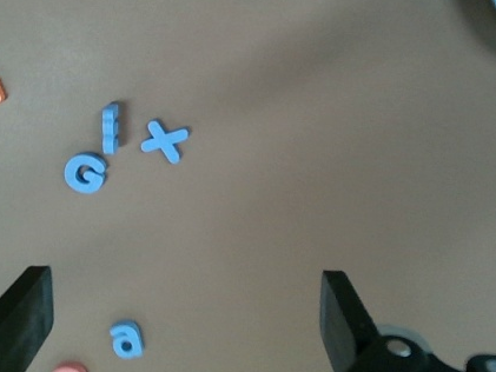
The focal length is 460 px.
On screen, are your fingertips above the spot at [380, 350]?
Yes.
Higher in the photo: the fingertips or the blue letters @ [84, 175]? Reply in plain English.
In the photo, the blue letters @ [84, 175] appears higher than the fingertips.
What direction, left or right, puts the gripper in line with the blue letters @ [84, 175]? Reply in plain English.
With the gripper as reference, the blue letters @ [84, 175] sit to the left.
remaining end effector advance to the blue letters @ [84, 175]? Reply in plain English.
Looking down the gripper's axis, the fingertips are behind the blue letters @ [84, 175] by 7.8in.
